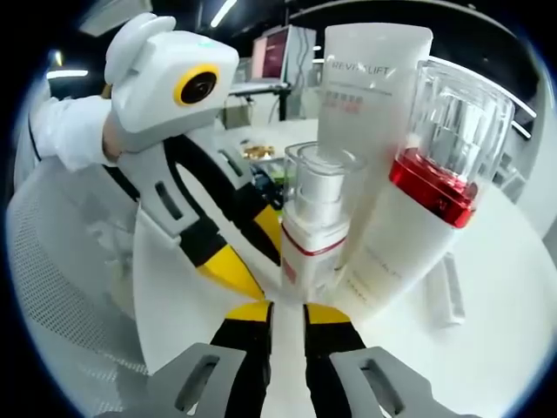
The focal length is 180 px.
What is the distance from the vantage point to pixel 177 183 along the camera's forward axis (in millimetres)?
97

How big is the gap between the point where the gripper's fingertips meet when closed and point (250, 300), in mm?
49

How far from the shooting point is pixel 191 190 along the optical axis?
0.258 metres

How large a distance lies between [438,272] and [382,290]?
0.153m

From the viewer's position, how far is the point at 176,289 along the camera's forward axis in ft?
0.461

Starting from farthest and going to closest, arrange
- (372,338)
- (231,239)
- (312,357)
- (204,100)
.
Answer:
(231,239)
(372,338)
(204,100)
(312,357)

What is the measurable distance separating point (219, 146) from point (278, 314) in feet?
0.457

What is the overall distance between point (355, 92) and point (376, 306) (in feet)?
0.375

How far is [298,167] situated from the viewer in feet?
0.223

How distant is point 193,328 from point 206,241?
0.086 m

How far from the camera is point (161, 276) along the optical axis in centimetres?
14.8

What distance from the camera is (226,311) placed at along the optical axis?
0.133 meters

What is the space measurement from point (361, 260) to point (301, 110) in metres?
3.986

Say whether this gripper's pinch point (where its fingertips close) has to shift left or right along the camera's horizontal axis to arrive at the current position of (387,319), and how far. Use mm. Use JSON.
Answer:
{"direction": "right", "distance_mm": 75}

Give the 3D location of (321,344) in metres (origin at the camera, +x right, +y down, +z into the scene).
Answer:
(0.015, 0.058, 0.069)

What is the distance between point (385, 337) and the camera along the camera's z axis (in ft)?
0.380

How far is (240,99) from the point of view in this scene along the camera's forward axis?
3.047 feet

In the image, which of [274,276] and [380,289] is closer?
[380,289]

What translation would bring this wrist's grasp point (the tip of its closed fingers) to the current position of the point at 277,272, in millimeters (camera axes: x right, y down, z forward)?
(-23, -5, 37)

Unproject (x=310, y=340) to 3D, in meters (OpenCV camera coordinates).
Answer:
(0.010, 0.059, 0.073)

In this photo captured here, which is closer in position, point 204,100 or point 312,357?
point 312,357

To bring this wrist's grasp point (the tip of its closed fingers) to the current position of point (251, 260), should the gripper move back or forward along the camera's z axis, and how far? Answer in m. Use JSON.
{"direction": "forward", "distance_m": 0.045}

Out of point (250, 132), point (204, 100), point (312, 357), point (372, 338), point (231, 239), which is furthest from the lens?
point (250, 132)

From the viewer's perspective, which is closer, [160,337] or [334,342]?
[334,342]

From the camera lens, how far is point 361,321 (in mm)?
112

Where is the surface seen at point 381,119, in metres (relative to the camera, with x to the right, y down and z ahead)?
(0.038, -0.041, 0.062)

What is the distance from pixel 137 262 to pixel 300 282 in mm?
190
